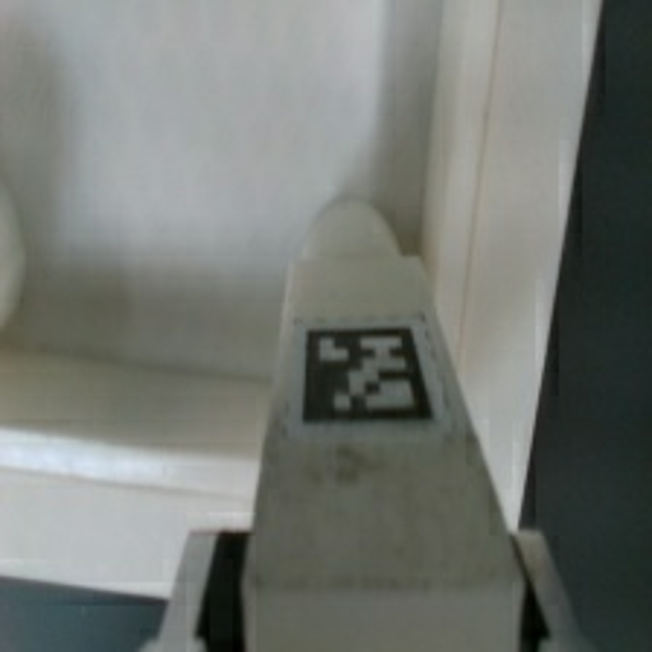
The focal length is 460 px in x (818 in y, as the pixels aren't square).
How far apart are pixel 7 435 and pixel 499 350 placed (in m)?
0.130

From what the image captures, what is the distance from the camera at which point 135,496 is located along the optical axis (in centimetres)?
12.6

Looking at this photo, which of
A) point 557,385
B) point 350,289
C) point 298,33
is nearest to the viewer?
point 350,289

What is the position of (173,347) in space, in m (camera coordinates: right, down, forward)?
(-0.049, 0.005, 0.142)

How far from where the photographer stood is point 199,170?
0.429ft

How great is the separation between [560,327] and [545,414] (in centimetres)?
1.7

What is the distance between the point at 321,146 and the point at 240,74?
0.081 ft

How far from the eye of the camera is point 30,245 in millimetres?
136

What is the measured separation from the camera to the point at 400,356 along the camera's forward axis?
8.2 centimetres

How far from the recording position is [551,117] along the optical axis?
0.331 ft

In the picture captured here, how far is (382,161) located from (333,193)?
15 millimetres

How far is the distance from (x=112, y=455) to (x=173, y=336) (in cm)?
2.7

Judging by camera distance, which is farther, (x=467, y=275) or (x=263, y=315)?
(x=263, y=315)

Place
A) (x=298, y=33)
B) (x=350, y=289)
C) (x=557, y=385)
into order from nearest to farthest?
1. (x=350, y=289)
2. (x=298, y=33)
3. (x=557, y=385)

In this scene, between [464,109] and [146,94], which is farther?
[146,94]

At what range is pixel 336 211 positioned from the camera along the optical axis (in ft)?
0.428

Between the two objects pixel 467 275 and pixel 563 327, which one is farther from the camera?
pixel 563 327

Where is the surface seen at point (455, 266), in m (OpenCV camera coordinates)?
(0.030, -0.007, 0.109)

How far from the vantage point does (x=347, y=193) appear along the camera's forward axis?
5.18 inches

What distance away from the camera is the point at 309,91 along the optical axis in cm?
12.6

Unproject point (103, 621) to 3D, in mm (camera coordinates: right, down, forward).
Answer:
(-83, 62, 168)

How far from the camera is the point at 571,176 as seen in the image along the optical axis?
0.340 feet

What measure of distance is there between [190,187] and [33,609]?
11.2 centimetres
